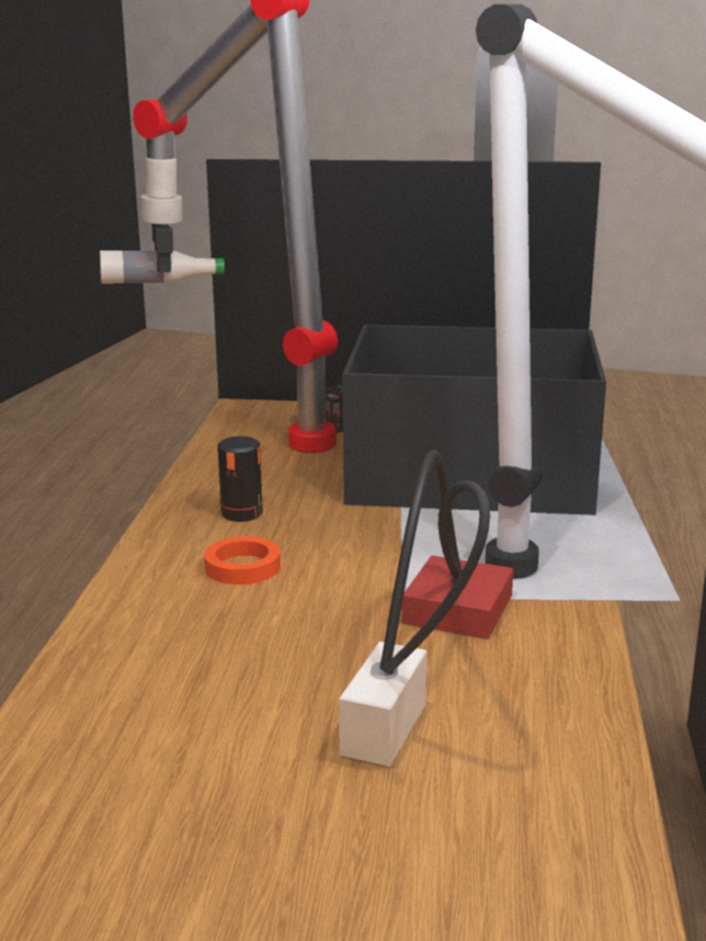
Give me the range from the camera to the can near (x=240, y=478). Report lengths in m. Round it.
1.8 m
closer one? the bottle near (x=147, y=266) / point (x=264, y=763)
Point (x=264, y=763)
depth from camera for point (x=434, y=586)
Report lengths in m. Round it.
1.5 m
